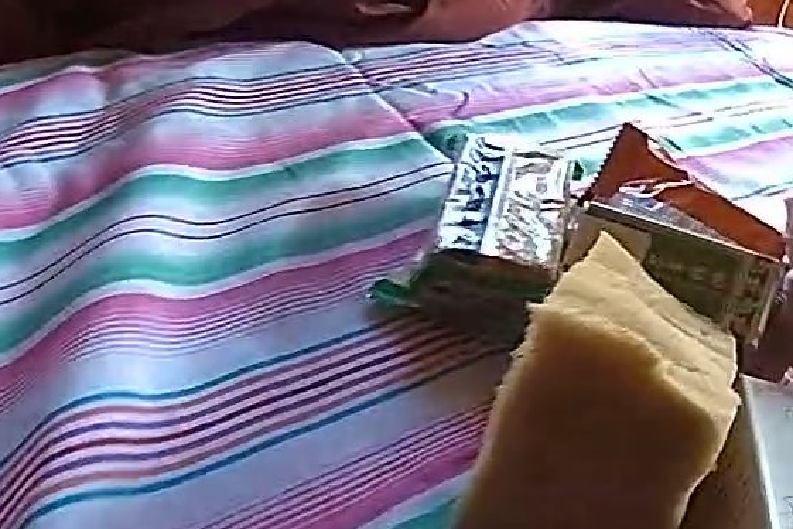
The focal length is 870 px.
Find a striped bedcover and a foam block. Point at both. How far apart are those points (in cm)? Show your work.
Striped bedcover: at (9, 368), depth ≈ 24.8 cm
Foam block: at (612, 406), depth ≈ 22.3 cm
Difference across the image ≈ 18.8 cm
Depth difference = 24.8 − 22.3 = 2.5 cm
Straight-line distance = √(difference across the image² + depth difference²) = √(18.8² + 2.5²) = 19.0 cm
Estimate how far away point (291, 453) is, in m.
0.261
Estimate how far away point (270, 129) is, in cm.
39.2
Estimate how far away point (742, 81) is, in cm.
60.6
